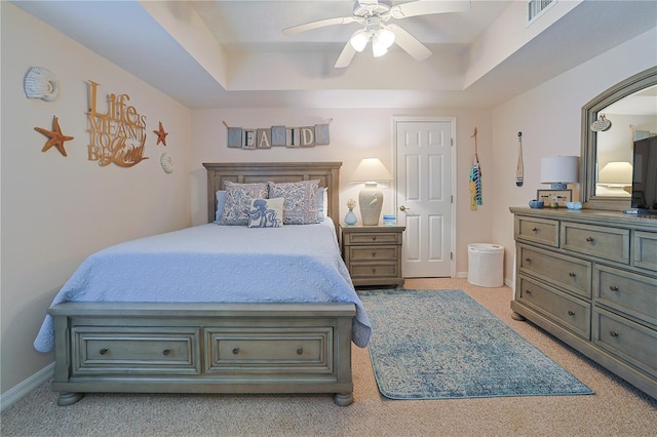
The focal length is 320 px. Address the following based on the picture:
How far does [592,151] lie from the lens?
2.58 m

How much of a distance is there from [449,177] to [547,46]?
191cm

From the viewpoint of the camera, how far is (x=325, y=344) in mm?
1655

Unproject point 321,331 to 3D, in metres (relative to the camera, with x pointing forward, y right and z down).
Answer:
(1.65, -0.03, 0.59)

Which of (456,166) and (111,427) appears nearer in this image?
(111,427)

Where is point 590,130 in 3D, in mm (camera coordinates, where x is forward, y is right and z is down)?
(2586, 2153, -720)

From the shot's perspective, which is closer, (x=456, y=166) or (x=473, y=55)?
(x=473, y=55)

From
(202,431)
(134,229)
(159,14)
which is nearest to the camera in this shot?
(202,431)

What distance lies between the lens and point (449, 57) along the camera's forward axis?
3293mm

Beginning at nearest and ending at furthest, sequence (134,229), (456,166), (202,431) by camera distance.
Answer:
1. (202,431)
2. (134,229)
3. (456,166)

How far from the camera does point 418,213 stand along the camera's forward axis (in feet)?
13.5

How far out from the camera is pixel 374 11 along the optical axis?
6.68 ft

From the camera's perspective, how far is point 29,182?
184 centimetres

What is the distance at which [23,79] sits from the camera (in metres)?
1.79

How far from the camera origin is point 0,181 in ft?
5.51

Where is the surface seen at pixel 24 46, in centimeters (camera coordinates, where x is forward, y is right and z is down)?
(180, -174, -98)

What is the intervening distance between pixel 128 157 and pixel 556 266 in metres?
3.55

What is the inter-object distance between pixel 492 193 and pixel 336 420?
11.6ft

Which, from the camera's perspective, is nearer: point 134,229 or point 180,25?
point 180,25

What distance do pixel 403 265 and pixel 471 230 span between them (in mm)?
1001

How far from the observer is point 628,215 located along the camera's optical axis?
1.82 metres

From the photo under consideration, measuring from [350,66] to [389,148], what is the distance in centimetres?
117

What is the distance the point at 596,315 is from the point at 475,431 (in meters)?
1.15
